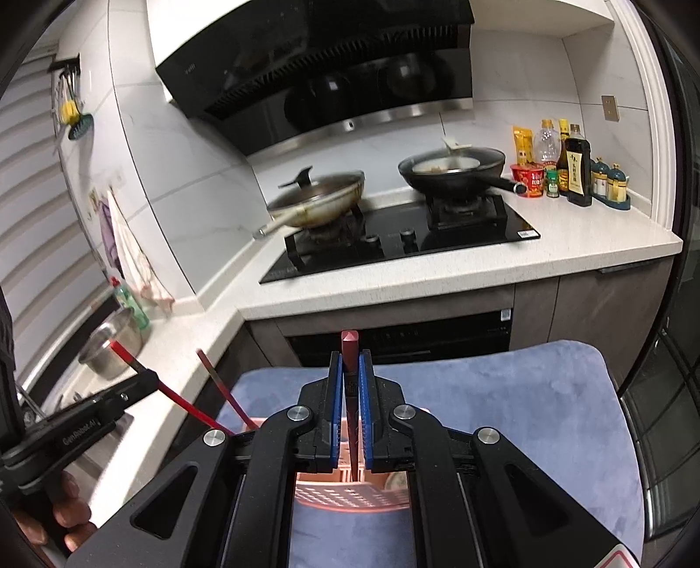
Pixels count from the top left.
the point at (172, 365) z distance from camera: 0.53 metres.
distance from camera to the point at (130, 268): 0.59 metres.
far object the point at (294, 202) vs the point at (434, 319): The point at (294, 202).
